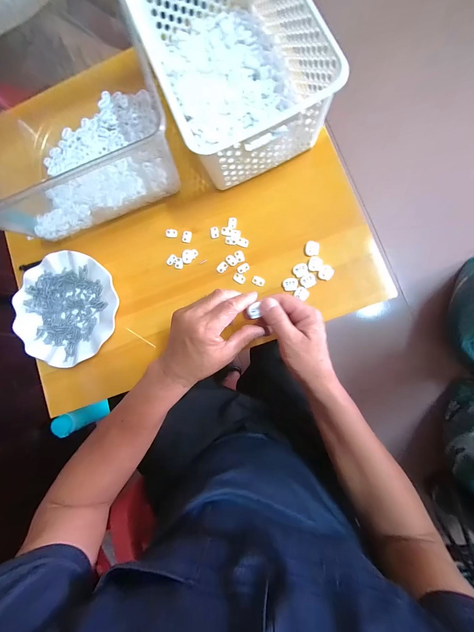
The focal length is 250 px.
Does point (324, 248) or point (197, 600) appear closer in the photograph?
point (197, 600)

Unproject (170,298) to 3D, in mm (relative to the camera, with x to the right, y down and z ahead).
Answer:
(-112, -29, 419)

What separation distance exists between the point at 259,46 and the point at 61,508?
2.268 feet

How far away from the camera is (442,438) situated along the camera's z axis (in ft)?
2.470

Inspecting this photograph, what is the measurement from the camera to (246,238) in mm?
402

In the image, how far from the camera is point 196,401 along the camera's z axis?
47.5 centimetres

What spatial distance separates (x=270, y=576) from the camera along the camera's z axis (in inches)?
7.94

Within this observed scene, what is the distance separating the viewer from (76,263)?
420 millimetres

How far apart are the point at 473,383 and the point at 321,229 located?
760mm

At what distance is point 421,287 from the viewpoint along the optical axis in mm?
1507

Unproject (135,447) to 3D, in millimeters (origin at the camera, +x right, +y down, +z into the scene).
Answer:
(-128, 165, 313)

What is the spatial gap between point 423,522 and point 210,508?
24.7cm

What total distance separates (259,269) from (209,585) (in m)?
0.359

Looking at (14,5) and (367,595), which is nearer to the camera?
(367,595)

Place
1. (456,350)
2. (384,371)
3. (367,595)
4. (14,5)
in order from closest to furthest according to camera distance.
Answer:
(367,595), (14,5), (456,350), (384,371)

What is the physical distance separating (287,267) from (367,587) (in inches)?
13.79

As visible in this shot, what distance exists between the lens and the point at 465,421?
68.6 cm

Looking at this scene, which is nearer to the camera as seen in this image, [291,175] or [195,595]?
[195,595]

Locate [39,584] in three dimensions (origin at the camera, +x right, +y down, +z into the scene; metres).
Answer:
(-0.172, 0.234, 0.216)

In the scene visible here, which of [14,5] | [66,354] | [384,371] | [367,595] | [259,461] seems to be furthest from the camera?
[384,371]

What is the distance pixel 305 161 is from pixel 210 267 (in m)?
0.225

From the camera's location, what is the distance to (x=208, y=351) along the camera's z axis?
0.915 ft

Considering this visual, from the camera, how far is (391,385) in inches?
38.16
